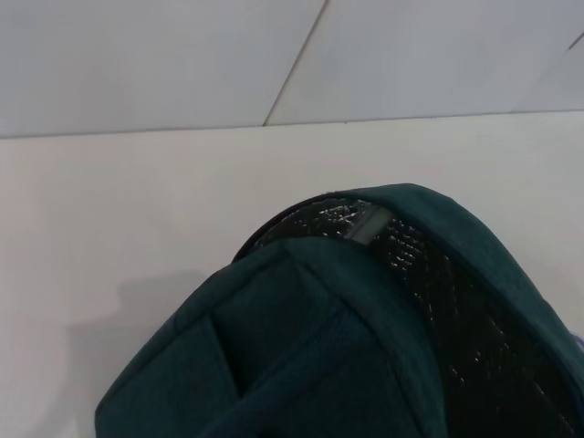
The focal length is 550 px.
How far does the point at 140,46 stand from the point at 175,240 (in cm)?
13.4

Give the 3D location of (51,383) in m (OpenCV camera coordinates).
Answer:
(-0.127, 0.088, 0.304)

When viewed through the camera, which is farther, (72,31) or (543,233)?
(543,233)

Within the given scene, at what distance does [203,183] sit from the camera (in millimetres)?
441

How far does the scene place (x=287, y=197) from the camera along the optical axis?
0.473 m

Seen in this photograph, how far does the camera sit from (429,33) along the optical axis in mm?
505

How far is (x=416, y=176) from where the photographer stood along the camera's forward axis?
57.1 centimetres

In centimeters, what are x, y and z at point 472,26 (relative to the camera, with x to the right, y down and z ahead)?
(17.3, -18.2, 52.5)

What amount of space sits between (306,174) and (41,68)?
0.761 feet

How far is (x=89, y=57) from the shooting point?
1.199ft

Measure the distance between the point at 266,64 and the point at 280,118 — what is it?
7.8 centimetres

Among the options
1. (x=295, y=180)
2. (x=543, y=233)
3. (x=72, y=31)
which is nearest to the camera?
(x=72, y=31)

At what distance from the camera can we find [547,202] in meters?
0.648

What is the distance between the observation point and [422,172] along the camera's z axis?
582 millimetres

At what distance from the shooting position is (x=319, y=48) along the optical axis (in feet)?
1.502

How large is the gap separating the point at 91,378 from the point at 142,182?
0.508ft

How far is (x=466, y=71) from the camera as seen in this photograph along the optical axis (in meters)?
0.590

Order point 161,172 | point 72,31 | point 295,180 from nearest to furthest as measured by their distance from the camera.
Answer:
point 72,31 → point 161,172 → point 295,180

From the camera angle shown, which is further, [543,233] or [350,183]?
[543,233]

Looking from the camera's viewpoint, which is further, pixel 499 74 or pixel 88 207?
pixel 499 74

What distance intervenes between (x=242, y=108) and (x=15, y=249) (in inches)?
8.60

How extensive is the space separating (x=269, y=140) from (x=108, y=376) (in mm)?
263

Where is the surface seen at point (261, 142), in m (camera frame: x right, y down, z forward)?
(-0.023, -0.071, 0.502)
